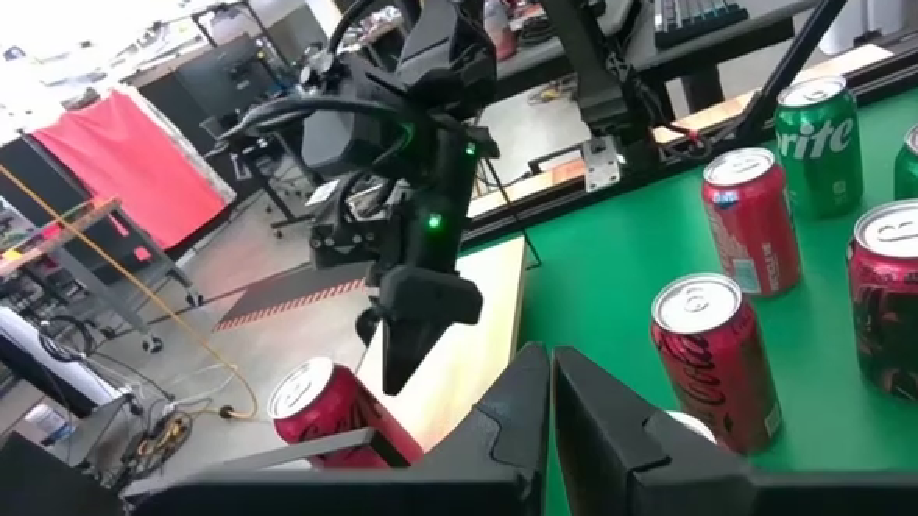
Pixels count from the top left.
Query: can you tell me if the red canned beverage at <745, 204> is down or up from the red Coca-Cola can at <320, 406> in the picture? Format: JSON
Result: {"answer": "up"}
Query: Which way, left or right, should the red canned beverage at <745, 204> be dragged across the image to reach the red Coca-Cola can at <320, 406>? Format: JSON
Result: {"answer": "left"}
